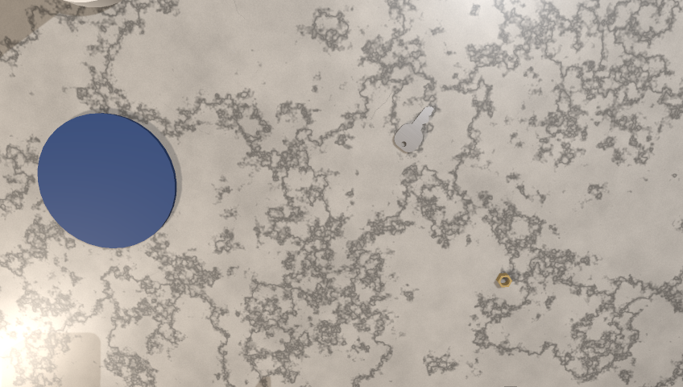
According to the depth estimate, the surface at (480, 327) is 36.3 cm from the camera.
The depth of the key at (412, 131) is 32.8 cm.
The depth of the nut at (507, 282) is 35.2 cm.
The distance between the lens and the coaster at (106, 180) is 33.6 cm.
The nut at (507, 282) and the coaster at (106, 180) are 31.4 cm apart.
